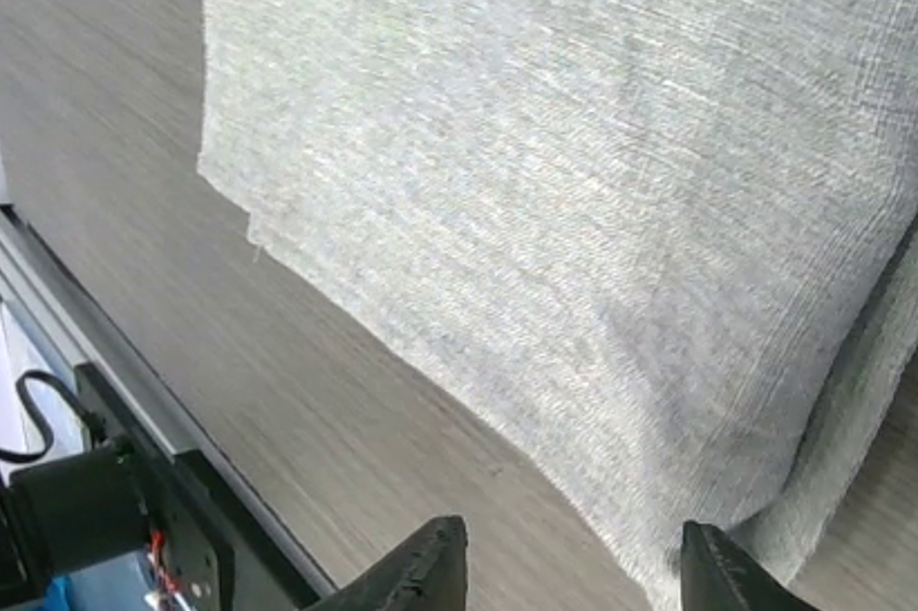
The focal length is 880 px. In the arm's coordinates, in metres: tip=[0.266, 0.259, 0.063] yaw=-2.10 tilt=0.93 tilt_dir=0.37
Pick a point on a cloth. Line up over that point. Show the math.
Cloth: pixel (639, 166)
Spot straight below the gripper: (748, 466)
Gap right in the image ≈ -0.031 m
Gap up in the image ≈ 0.058 m
Image right, in the arm's axes = (cos(yaw), sin(yaw)) = (cos(-2.10), sin(-2.10)) = (-0.505, -0.863)
Image up, in the arm's axes = (-sin(yaw), cos(yaw)) = (0.863, -0.505)
Move = gap right * image right + gap up * image up = -0.031 * (-0.505, -0.863) + 0.058 * (0.863, -0.505) = (0.066, -0.003) m
Target = tip + move = (0.266, 0.259) + (0.066, -0.003) = (0.332, 0.256) m
Distance to move = sqrt(0.066^2 + (-0.003)^2) = 0.066 m
Lined up to begin with (within 0.02 m)? 0.066 >= 0.02, so no
